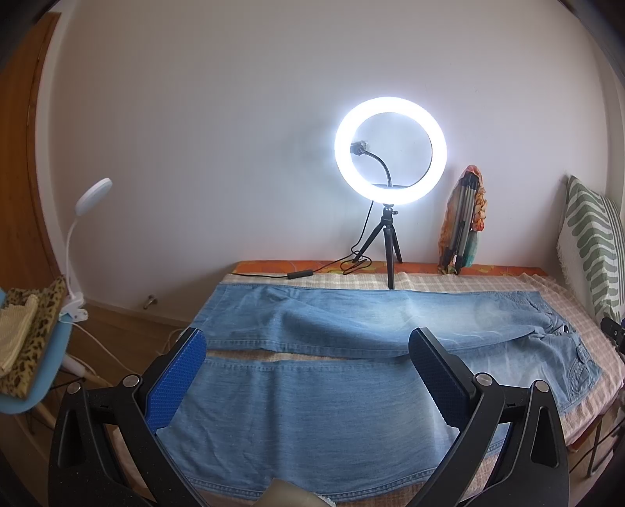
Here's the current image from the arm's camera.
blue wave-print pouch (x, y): Not in frame.
camera-to-light blue jeans @ (313, 410) distance (cm): 31.6
sensor-to-folded tripod distance (cm): 60.1
small black tripod in frame: Yes.
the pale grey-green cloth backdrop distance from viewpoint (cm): No pale grey-green cloth backdrop visible.
range to the white wall @ (234, 117) (cm): 58.5
